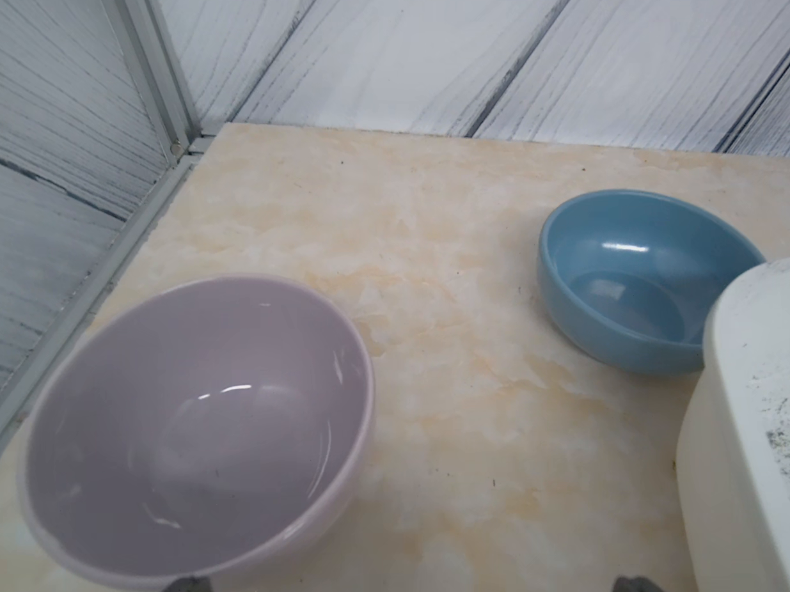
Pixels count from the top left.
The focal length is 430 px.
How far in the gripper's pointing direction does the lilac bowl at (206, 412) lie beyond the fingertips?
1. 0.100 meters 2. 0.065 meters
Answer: 1
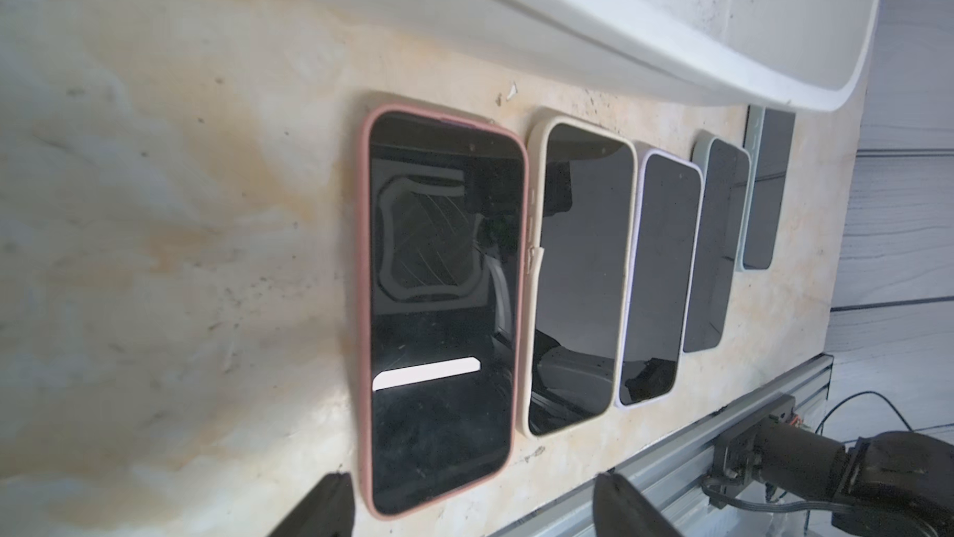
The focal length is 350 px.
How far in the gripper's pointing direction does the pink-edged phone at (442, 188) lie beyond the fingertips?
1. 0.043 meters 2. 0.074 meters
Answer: 2
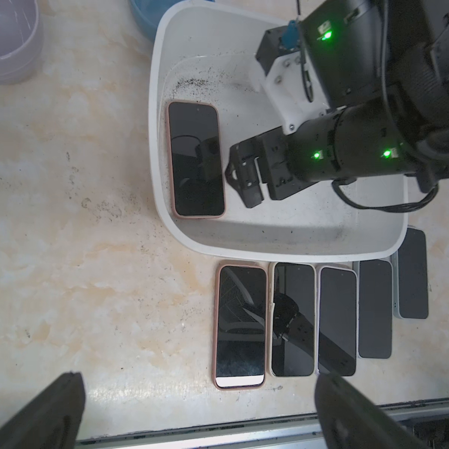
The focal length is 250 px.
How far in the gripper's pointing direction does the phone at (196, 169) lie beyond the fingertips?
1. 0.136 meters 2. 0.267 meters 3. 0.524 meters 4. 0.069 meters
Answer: 2
